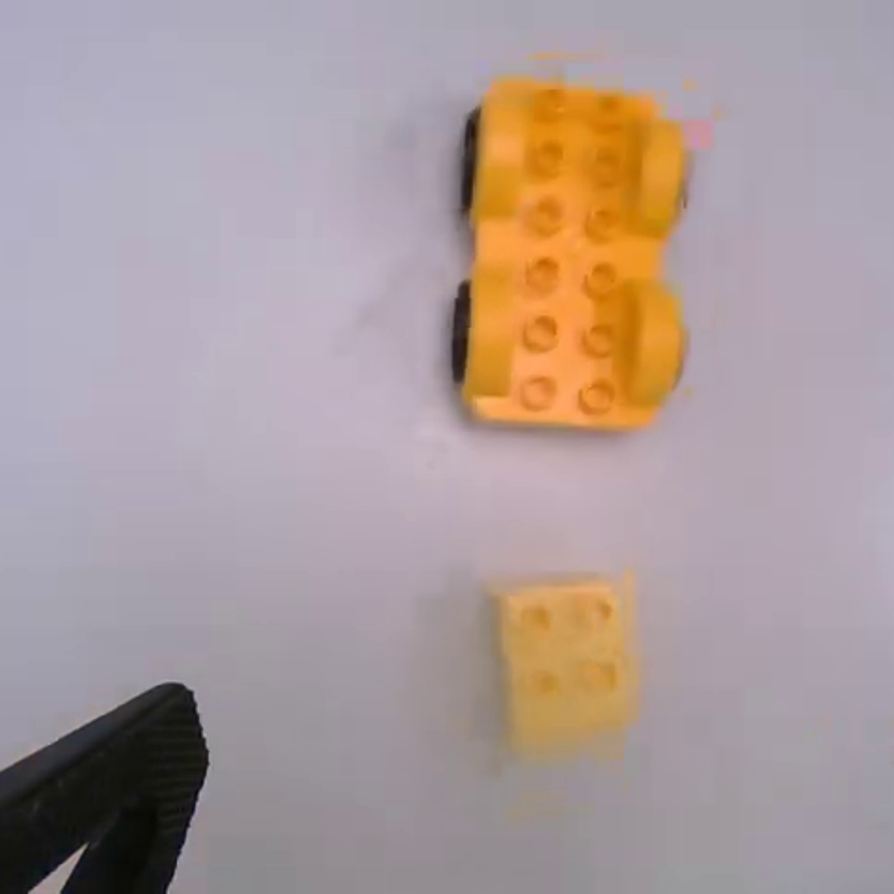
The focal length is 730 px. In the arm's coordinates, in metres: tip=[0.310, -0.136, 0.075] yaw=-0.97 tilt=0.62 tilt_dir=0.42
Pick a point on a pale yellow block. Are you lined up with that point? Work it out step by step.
Pale yellow block: pixel (567, 663)
Where the gripper would land if lowered straight down: (506, 643)
Error right in the picture ~ 0.015 m
Error up in the picture ~ -0.006 m
Picture right, in the arm's axes = (cos(yaw), sin(yaw)) = (cos(-0.97), sin(-0.97)) = (0.565, -0.825)
Picture up, in the arm's axes = (-sin(yaw), cos(yaw)) = (0.825, 0.565)
Move = error right * picture right + error up * picture up = 0.015 * (0.565, -0.825) + (-0.006) * (0.825, 0.565) = (0.004, -0.016) m
Target = tip + move = (0.310, -0.136) + (0.004, -0.016) = (0.314, -0.152) m
Distance to move = sqrt(0.004**2 + (-0.016)**2) = 0.016 m
Lined up (within 0.02 m)? 0.016 < 0.02, so yes
